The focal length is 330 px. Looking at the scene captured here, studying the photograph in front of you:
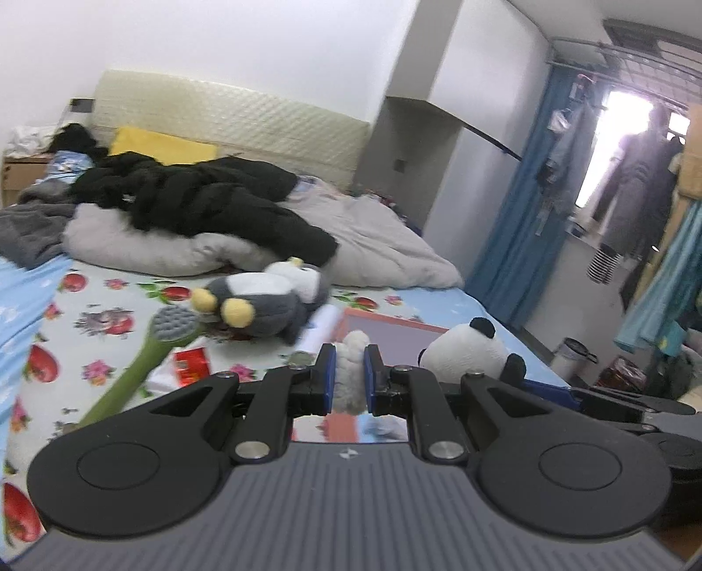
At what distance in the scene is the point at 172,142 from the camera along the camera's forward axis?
5.058 feet

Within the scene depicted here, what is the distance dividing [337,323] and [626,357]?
2030mm

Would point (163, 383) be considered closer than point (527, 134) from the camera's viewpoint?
Yes

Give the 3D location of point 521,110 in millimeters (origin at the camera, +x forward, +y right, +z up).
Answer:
(2004, 1292, 1257)

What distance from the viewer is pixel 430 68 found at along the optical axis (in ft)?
5.480

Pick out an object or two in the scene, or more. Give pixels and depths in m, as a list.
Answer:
- box [386,323]: 0.623 m
- long green brush [145,360]: 0.434 m
- panda [465,356]: 0.179 m
- small fluffy beige plush [351,352]: 0.134 m
- white cylinder [320,330]: 0.632 m
- red packet [191,360]: 0.456 m

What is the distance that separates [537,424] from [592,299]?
2.515 meters

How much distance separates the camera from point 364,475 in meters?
0.051

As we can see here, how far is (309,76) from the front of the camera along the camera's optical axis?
6.044 ft

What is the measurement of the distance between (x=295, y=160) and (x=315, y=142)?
0.177 m

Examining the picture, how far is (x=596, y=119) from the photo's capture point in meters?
1.219

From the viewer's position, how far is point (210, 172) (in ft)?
2.978

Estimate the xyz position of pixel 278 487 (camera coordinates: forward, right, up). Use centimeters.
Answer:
(4.7, -1.2, -3.6)

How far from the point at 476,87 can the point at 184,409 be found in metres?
2.273

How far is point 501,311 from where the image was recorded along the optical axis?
241.1 cm

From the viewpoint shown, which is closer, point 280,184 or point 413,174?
point 280,184

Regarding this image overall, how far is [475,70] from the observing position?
1693 mm

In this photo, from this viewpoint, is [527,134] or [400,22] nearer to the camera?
[400,22]
